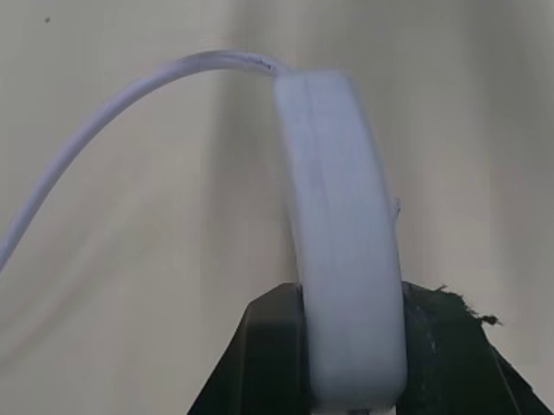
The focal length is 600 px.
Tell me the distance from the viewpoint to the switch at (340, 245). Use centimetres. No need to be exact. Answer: approximately 8 centimetres
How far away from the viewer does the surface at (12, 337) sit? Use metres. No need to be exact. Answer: approximately 0.17 metres
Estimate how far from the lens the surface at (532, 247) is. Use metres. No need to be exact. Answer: approximately 0.15 metres
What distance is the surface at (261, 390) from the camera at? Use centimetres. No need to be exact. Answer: approximately 7 centimetres
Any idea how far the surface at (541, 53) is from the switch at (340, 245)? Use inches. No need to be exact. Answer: approximately 5 inches
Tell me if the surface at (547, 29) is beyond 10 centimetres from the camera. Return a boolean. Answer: true
